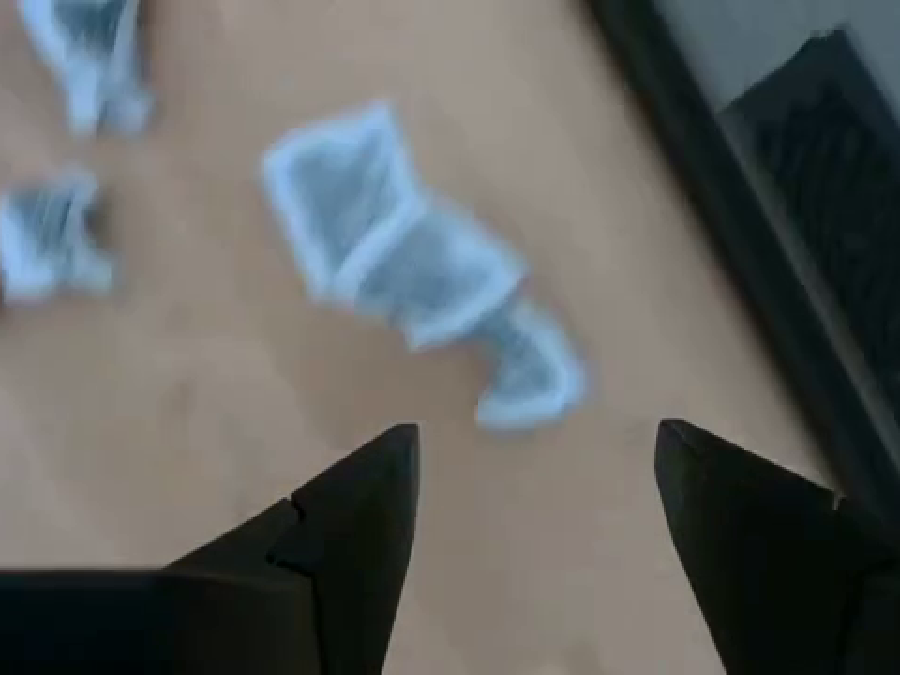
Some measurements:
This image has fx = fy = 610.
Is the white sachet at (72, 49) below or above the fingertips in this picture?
The white sachet at (72, 49) appears above the fingertips in the picture.
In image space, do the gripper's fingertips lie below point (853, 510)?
No.
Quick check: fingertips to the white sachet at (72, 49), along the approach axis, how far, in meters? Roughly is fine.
The white sachet at (72, 49) lies ahead of the gripper tips, along the gripper axis, by 0.13 meters.
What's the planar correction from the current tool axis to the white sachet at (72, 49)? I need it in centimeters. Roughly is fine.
The sideways and vertical offset from the gripper's axis to the white sachet at (72, 49) is 15 centimeters left and 8 centimeters up.
